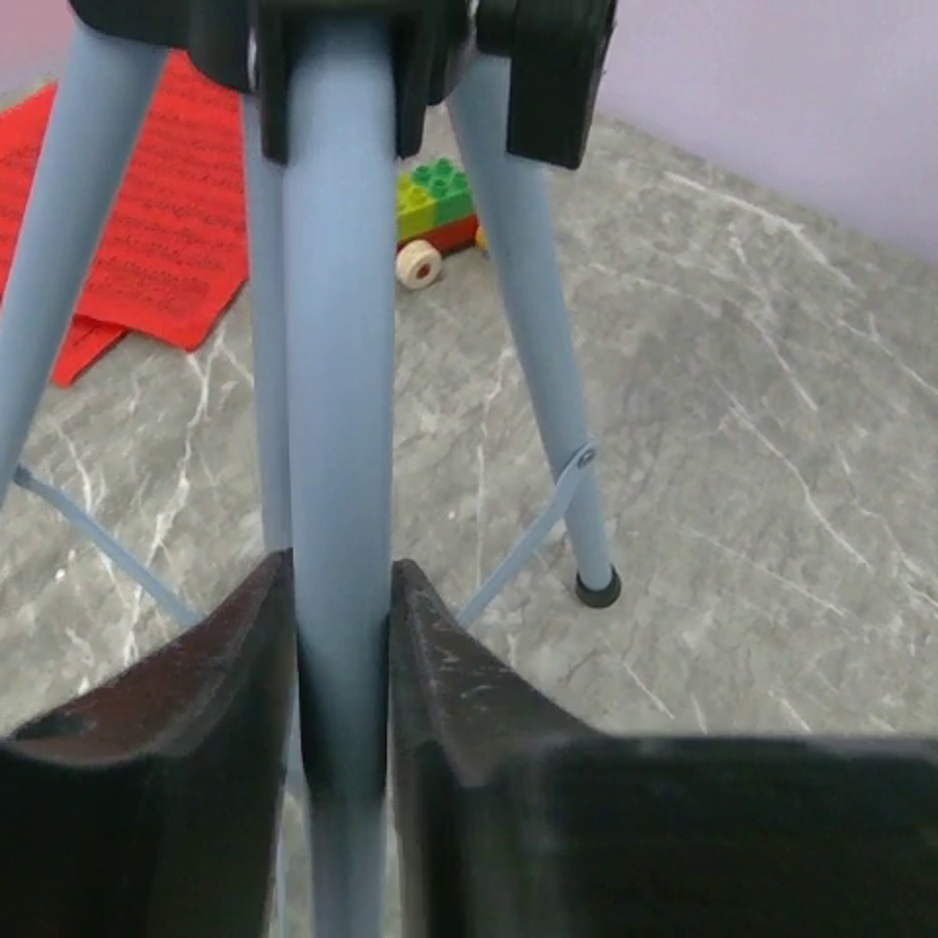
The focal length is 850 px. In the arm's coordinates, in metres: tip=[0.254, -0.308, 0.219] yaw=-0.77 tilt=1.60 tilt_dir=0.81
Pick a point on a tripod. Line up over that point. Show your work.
Tripod: pixel (376, 59)
Going straight down, the gripper lands at: (342, 573)
Offset right in the image ≈ -0.001 m
Offset up in the image ≈ 0.025 m
Image right, in the arm's axes = (cos(yaw), sin(yaw)) = (cos(-0.77), sin(-0.77)) = (0.718, -0.696)
Image up, in the arm's axes = (-sin(yaw), cos(yaw)) = (0.696, 0.718)
Move = offset right × image right + offset up × image up = -0.001 × (0.718, -0.696) + 0.025 × (0.696, 0.718) = (0.017, 0.019) m
Target = tip + move = (0.254, -0.308) + (0.017, 0.019) = (0.271, -0.289) m
Distance to move = √(0.017² + 0.019²) = 0.025 m
Lined up before the move (within 0.02 m)? 0.025 ≥ 0.02, so no
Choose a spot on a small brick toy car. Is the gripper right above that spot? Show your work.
Small brick toy car: pixel (438, 229)
Going straight down, the gripper lands at: (342, 573)
Offset right in the image ≈ 0.050 m
Offset up in the image ≈ 0.356 m
Image right, in the arm's axes = (cos(yaw), sin(yaw)) = (cos(-0.77), sin(-0.77)) = (0.718, -0.696)
Image up, in the arm's axes = (-sin(yaw), cos(yaw)) = (0.696, 0.718)
Move = offset right × image right + offset up × image up = 0.050 × (0.718, -0.696) + 0.356 × (0.696, 0.718) = (0.284, 0.221) m
Target = tip + move = (0.254, -0.308) + (0.284, 0.221) = (0.538, -0.087) m
Distance to move = √(0.284² + 0.221²) = 0.360 m
Lined up (within 0.02 m)? 0.360 ≥ 0.02, so no
